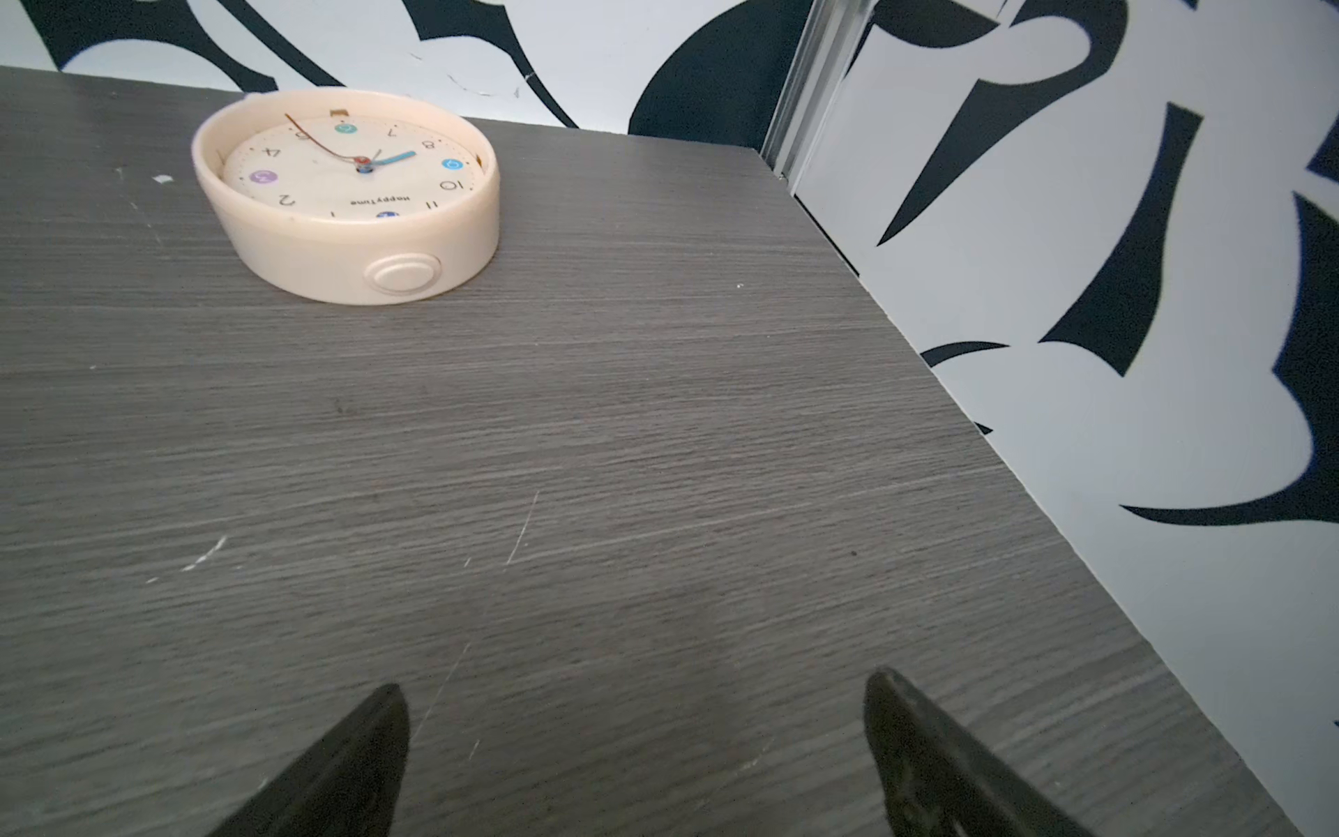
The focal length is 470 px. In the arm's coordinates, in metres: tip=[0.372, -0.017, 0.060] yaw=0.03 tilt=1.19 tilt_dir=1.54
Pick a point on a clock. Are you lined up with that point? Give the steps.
Clock: pixel (346, 181)
Where the gripper would land if it went straight down: (618, 734)
Gap right in the image: about -0.138 m
Gap up in the image: about 0.196 m
Image right, in the arm's axes = (cos(yaw), sin(yaw)) = (cos(0.03), sin(0.03)) = (1.000, 0.030)
Image up, in the arm's axes = (-sin(yaw), cos(yaw)) = (-0.030, 1.000)
Move = gap right * image right + gap up * image up = -0.138 * (1.000, 0.030) + 0.196 * (-0.030, 1.000) = (-0.144, 0.192) m
Goal = tip + move = (0.372, -0.017) + (-0.144, 0.192) = (0.228, 0.175) m
Distance to move = sqrt((-0.144)^2 + 0.192^2) = 0.240 m
Lined up (within 0.02 m)? 0.240 >= 0.02, so no
